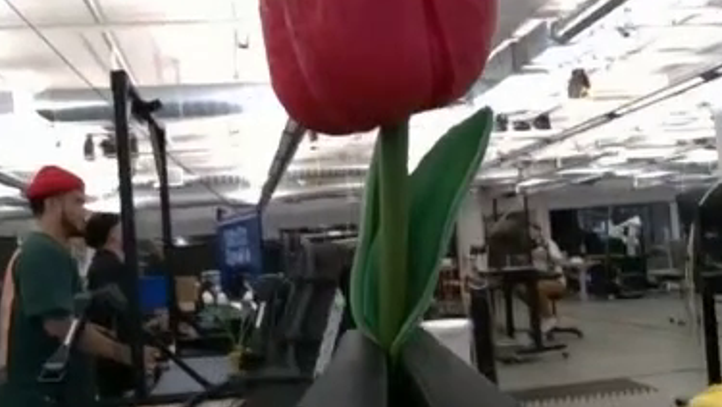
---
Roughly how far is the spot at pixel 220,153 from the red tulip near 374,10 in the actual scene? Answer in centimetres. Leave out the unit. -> 545.3
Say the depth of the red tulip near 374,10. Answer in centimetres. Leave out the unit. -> 8.8
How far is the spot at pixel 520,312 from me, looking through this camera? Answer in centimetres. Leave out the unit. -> 607.1
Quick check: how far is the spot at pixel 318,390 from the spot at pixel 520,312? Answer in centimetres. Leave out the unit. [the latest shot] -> 627.3
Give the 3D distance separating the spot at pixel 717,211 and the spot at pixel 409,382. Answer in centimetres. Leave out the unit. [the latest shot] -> 410.7
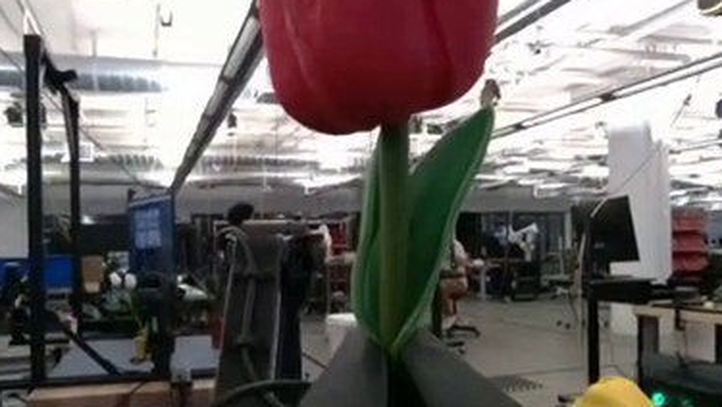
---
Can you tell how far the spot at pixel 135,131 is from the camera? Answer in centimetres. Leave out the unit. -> 536.9
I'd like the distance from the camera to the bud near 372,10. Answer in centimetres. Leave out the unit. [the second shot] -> 8.9
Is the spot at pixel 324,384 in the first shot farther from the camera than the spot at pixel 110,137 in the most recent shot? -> No
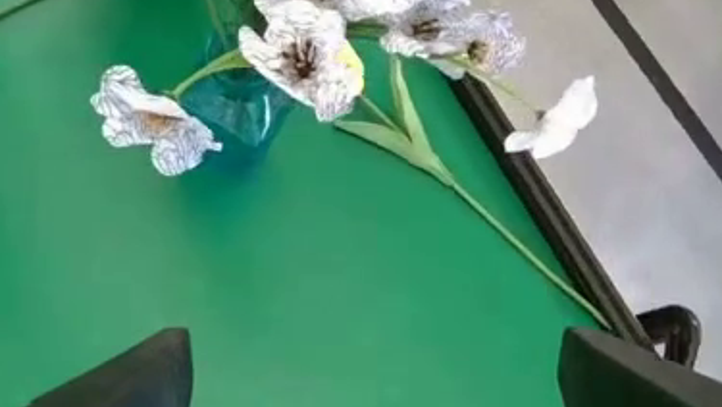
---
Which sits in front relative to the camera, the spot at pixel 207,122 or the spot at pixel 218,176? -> spot at pixel 207,122
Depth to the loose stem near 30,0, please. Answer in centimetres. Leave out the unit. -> 49.1
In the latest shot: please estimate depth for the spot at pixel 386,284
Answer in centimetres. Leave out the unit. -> 48.0
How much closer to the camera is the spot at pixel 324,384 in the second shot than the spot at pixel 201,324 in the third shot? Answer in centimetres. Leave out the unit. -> 34.9
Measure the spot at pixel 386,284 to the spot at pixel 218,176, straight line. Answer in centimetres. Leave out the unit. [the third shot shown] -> 15.3
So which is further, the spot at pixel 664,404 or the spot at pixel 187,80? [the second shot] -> spot at pixel 187,80
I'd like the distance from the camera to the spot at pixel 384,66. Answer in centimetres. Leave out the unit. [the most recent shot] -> 55.8
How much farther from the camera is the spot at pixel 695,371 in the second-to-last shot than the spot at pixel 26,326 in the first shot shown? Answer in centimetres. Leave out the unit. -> 159.6
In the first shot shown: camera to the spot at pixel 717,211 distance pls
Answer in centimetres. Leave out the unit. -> 367.2
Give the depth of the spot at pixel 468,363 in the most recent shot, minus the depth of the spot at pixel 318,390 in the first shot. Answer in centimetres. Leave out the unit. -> 39.6
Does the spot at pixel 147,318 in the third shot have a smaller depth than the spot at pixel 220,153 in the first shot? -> Yes
